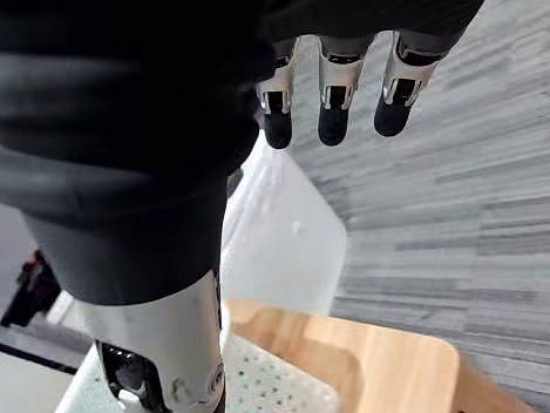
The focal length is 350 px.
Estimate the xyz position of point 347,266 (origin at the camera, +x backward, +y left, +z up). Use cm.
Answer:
(-102.7, -21.4, -17.8)

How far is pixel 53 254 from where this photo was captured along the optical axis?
0.062 meters

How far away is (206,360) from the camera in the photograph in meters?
0.080

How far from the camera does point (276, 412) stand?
28.0 cm

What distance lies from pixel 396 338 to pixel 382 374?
0.112 feet

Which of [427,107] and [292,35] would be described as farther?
[427,107]

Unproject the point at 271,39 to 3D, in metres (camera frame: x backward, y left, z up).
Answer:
(-0.075, 0.001, 0.035)

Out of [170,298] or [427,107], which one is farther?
[427,107]

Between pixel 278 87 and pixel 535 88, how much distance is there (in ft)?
3.441

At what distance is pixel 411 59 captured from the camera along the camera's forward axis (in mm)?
124

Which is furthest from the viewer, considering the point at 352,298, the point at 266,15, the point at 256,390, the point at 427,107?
the point at 427,107

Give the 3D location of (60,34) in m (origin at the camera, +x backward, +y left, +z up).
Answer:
(-0.045, 0.026, 0.021)

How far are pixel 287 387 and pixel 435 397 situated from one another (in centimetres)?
11.6

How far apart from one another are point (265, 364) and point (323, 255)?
30.57 inches

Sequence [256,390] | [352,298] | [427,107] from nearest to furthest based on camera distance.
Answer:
[256,390] < [352,298] < [427,107]

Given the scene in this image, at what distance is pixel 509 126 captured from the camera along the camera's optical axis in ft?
2.952

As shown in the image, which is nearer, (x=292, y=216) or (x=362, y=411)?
(x=362, y=411)

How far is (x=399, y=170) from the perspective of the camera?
1112mm

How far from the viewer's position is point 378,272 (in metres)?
0.928

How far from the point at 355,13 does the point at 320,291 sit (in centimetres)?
97.0

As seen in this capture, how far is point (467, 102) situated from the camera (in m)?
1.069

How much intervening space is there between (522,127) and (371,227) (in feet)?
1.484

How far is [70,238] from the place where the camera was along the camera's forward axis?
0.194 ft
